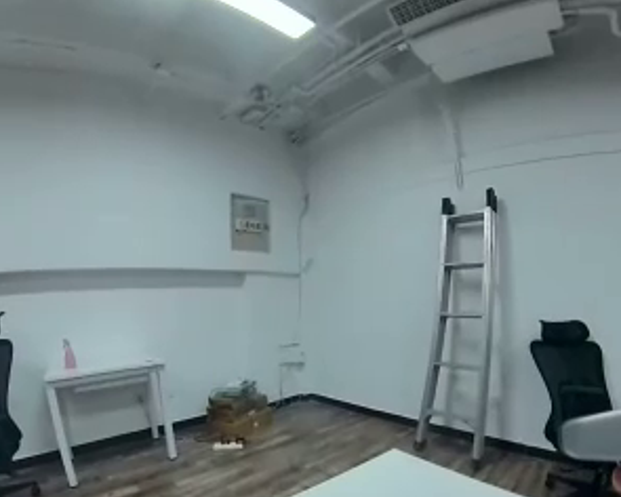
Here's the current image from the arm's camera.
[request] How far from the camera would you say pixel (64, 148) is, in metres?
[reply] 1.98 metres
[request] How far off is pixel (436, 152) from whoever took this picture, in metres?
[reply] 2.39 metres
[request] Give me the depth of pixel (396, 476). Use metres.
[reply] 0.44 metres
[request] Give me the depth of pixel (565, 407). Use metres.
[reply] 1.14 metres
[request] which of pixel (384, 371) and pixel (274, 449) does the camera see from farther away
[reply] pixel (384, 371)
